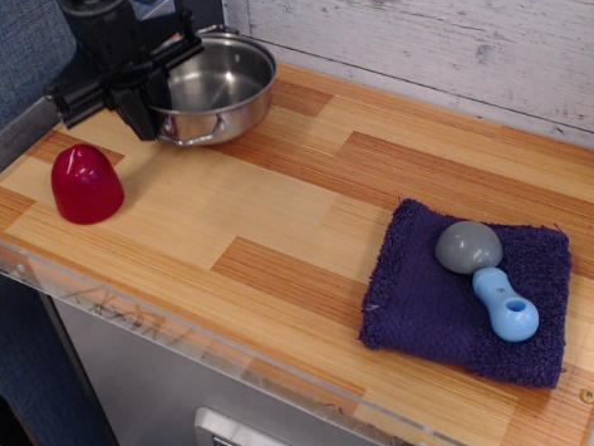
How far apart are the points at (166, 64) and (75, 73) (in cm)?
5.8
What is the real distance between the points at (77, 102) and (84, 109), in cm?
0.7
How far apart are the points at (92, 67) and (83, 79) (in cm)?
1.1
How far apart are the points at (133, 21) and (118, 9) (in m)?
0.013
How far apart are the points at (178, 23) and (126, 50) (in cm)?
4.0
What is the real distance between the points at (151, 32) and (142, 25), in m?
0.009
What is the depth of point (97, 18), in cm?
41.7
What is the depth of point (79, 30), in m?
0.450
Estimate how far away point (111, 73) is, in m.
0.453
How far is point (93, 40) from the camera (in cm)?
43.6
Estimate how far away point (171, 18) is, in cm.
47.5
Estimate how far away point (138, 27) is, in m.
0.447
